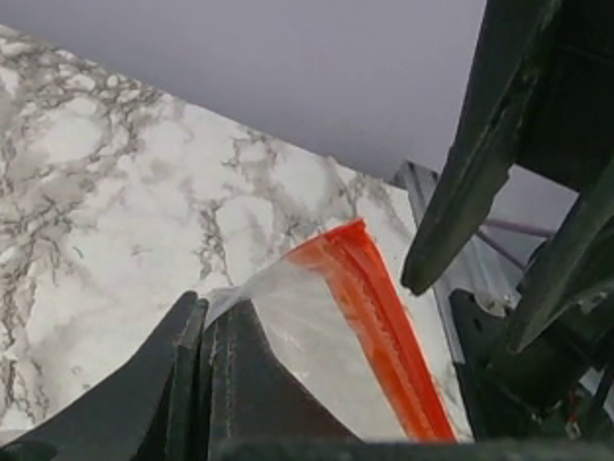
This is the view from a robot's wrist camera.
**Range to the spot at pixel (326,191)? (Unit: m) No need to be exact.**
0.72 m

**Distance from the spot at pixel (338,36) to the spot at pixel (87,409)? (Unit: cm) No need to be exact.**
69 cm

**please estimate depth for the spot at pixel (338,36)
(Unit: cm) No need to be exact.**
74 cm

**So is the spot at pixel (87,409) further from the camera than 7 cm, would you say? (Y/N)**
Y

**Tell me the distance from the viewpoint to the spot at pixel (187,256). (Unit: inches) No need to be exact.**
22 in

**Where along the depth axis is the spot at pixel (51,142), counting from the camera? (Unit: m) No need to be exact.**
0.58 m

